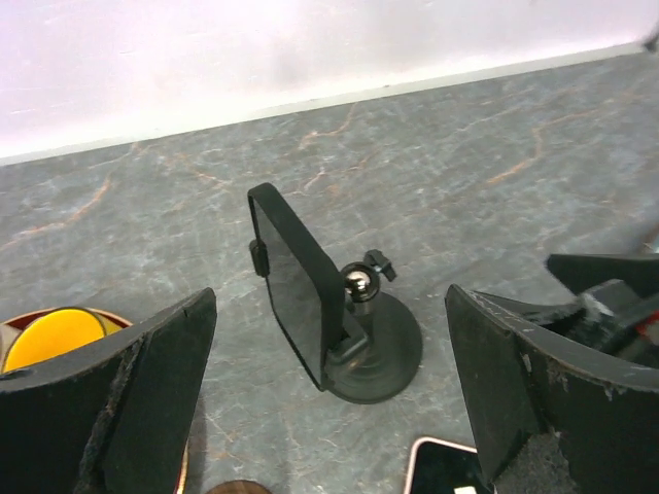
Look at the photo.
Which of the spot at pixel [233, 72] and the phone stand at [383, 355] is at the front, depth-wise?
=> The phone stand at [383, 355] is in front.
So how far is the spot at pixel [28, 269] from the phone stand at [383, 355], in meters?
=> Close to 0.424 m.
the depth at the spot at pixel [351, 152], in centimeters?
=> I'd say 51.2 cm.
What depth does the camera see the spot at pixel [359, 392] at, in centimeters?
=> 36.9 cm from the camera.
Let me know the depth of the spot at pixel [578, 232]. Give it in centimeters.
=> Close to 44.1 cm.
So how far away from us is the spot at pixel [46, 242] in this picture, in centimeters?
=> Around 48.5 cm.
